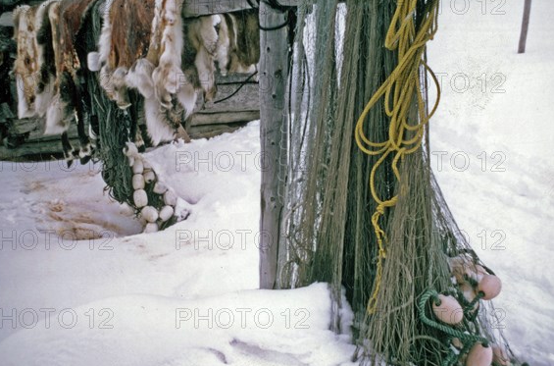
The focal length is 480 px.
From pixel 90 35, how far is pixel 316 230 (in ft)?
5.13

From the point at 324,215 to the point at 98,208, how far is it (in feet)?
8.24

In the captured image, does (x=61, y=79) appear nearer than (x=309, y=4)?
No

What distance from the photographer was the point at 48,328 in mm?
1608

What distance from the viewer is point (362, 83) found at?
134 cm

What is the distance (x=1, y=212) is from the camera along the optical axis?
10.9ft

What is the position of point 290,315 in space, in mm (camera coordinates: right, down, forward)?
(41, 400, 1451)

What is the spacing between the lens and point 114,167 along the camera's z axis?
2.96 m

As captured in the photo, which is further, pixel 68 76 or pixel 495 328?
pixel 68 76

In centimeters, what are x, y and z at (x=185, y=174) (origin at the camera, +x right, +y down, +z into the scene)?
(-76, -7, 402)

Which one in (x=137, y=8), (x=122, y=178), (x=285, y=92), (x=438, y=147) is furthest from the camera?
(x=438, y=147)

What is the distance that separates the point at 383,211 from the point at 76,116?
185 cm

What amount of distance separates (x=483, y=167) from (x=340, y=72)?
2.88 m

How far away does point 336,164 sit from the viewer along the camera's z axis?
4.61 ft

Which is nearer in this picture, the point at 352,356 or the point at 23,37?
the point at 352,356

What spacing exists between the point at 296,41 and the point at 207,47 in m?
0.74

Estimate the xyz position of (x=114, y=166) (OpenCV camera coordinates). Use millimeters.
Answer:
(-1001, -102, 2947)

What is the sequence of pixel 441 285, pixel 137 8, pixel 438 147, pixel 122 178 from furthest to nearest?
pixel 438 147
pixel 122 178
pixel 137 8
pixel 441 285

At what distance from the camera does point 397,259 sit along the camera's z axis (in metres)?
1.31

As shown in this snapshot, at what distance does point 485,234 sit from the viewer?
2940 mm

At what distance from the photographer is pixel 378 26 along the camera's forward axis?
128cm

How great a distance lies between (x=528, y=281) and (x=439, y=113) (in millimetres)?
2597

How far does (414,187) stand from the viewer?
1.32 m
